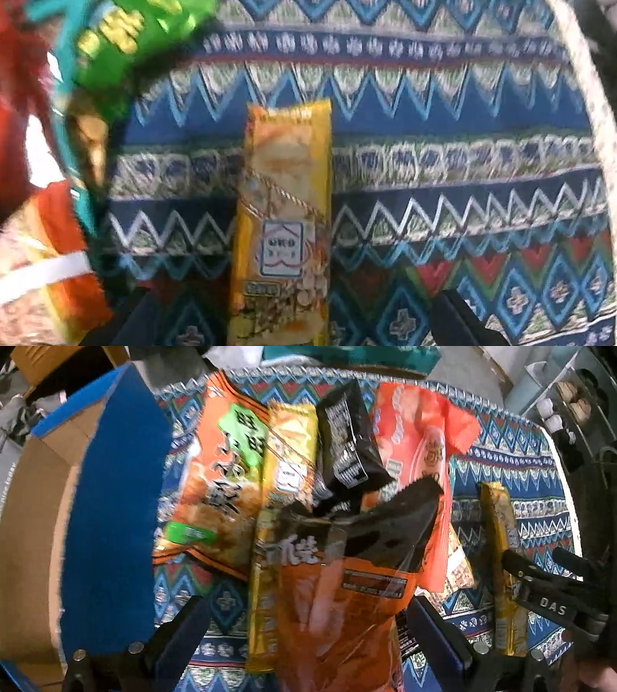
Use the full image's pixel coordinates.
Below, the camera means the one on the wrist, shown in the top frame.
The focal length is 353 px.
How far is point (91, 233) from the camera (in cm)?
14.6
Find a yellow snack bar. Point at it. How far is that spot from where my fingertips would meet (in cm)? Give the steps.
Where the fingertips would meet: pixel (298, 294), depth ≈ 12.9 cm
Yellow snack bar: pixel (281, 312), depth ≈ 13.3 cm
Ahead = object depth − fingertip depth = 13.3 − 12.9 = 0.4 cm
Right of the fingertips ≈ -0.7 cm
Down from the fingertips ≈ 0.9 cm
Straight-line distance = √(ahead² + right² + down²) = √(0.4² + (-0.7)² + 0.9²) = 1.2 cm
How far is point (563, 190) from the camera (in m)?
0.173
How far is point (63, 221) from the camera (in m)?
0.130
